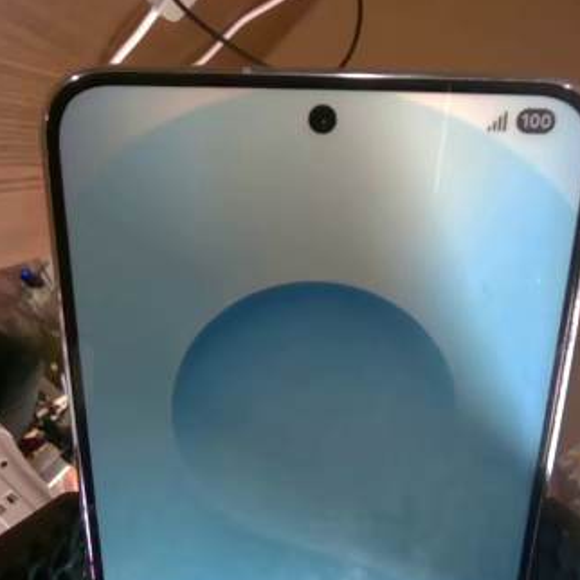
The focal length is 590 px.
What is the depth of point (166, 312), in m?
0.08
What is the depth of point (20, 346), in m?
1.79
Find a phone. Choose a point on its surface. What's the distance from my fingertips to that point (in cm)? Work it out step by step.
Where the fingertips would meet: at (304, 524), depth ≈ 9.5 cm
Phone: at (323, 224), depth ≈ 7.4 cm
Ahead = object depth − fingertip depth = 7.4 − 9.5 = -2.1 cm
Right of the fingertips ≈ 0.3 cm
Down from the fingertips ≈ -4.5 cm
Total distance = √(ahead² + right² + down²) = √((-2.1)² + 0.3² + (-4.5)²) = 5.0 cm
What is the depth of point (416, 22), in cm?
79.9
